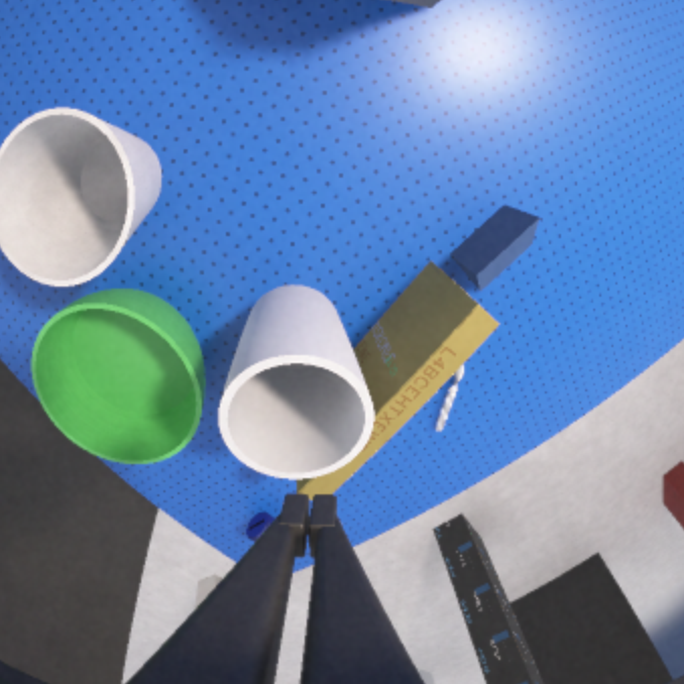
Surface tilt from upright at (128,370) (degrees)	90
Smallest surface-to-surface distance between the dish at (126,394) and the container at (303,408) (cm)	2.5
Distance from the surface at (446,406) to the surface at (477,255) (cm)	13.0
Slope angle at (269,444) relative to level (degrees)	88
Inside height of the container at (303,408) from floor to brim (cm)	9.9
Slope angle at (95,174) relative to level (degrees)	0
